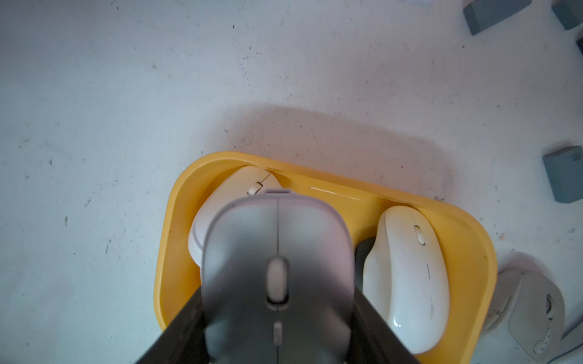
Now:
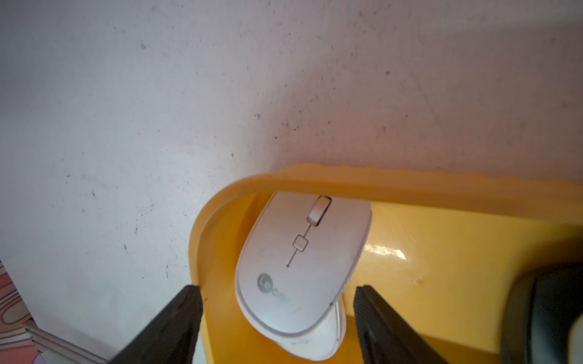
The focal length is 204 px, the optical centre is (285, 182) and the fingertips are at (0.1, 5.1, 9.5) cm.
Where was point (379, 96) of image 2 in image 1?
[295, 136]
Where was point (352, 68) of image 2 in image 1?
[284, 119]
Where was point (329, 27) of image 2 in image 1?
[275, 95]
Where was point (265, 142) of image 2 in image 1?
[228, 148]
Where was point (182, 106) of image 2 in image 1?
[171, 112]
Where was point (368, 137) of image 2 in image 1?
[288, 157]
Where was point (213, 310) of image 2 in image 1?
[171, 246]
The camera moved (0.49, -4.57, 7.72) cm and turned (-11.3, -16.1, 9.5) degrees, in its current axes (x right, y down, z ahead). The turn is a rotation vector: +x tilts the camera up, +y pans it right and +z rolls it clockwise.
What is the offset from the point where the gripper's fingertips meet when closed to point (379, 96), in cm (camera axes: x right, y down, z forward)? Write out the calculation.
In image 1: (295, 136)
Lens distortion: small
Without the rotation = (295, 136) rotated by (11.3, 16.1, -9.5) degrees = (345, 81)
Parallax in x = 345 - 379 = -34 px
Pixels from centre = 345 - 285 = 60 px
Depth = (focal length · move right - pixels from centre · move ahead) / parallax = (204 · 0.49 - 60 · 7.72) / (-34) = (99.96 - 463.2) / (-34) = -363.24 / (-34) = 10.7 cm
Right of the camera ≈ 4.9 cm
Down from the camera ≈ -4.2 cm
From the fingertips = (right, down, depth) - fingertips = (4.9, -4.2, 10.7) - (0.1, 5.1, 9.5) = (4.8, -9.3, 1.2) cm
Is that point where the fingertips would close? no
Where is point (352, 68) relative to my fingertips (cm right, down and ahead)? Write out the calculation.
In image 1: (284, 119)
Lens distortion: small
Without the rotation = (284, 119) rotated by (11.3, 16.1, -9.5) degrees = (330, 64)
Parallax in x = 330 - 352 = -22 px
Pixels from centre = 330 - 285 = 45 px
Depth = (focal length · move right - pixels from centre · move ahead) / parallax = (204 · 0.49 - 45 · 7.72) / (-22) = (99.96 - 347.4) / (-22) = -247.44 / (-22) = 11.2 cm
Right of the camera ≈ 3.7 cm
Down from the camera ≈ -5.8 cm
From the fingertips = (right, down, depth) - fingertips = (3.7, -5.8, 11.2) - (0.1, 5.1, 9.5) = (3.6, -10.9, 1.7) cm
Is that point where the fingertips would close? no
